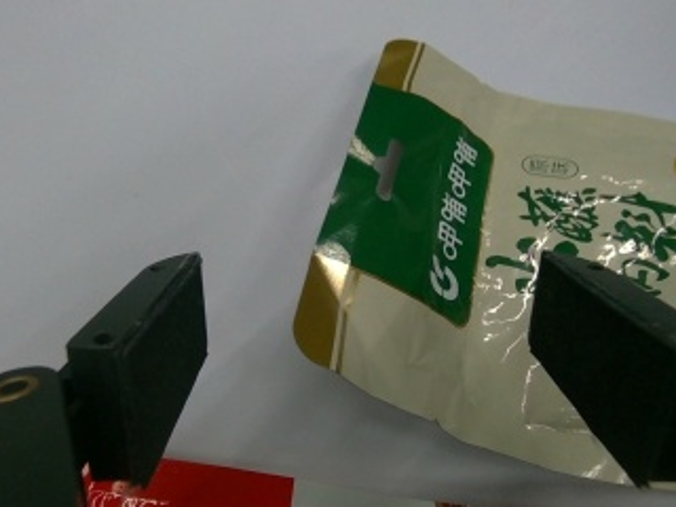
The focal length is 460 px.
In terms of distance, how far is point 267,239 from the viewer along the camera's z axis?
0.15 m

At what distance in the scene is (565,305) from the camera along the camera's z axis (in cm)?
8.8

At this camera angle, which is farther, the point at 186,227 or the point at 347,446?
the point at 186,227

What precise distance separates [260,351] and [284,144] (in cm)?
7.5

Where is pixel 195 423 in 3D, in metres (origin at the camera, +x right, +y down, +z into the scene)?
(-0.040, 0.047, 0.125)

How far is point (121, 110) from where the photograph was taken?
0.17 m

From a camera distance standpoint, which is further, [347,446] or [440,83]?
[440,83]

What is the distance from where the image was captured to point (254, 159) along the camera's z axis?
16.3 centimetres

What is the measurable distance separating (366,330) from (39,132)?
149 mm

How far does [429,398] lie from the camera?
0.356ft

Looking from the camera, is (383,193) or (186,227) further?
(186,227)

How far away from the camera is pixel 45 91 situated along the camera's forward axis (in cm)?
17.7

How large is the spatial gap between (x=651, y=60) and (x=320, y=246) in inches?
6.45

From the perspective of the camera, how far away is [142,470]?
6.9 centimetres

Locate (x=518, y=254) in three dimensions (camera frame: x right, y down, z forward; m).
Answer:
(0.054, 0.000, 0.141)

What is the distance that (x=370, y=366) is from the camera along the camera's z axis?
10.3cm

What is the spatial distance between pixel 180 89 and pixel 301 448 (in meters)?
0.14
